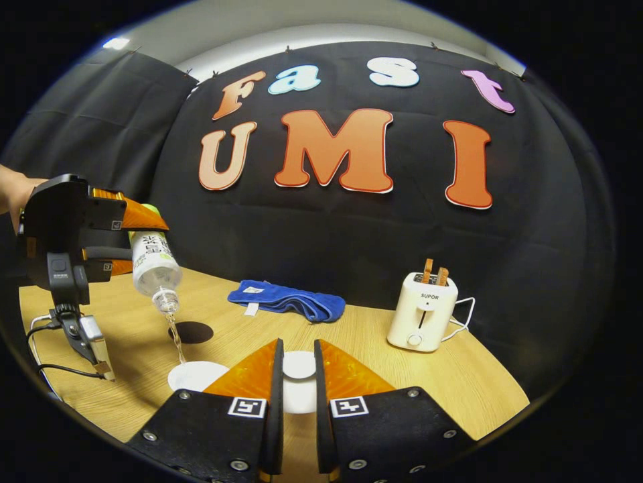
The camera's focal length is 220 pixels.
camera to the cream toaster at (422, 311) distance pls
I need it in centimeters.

33.9 centimetres

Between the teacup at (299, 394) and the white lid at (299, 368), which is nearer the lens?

the teacup

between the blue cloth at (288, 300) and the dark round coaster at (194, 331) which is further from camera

the blue cloth

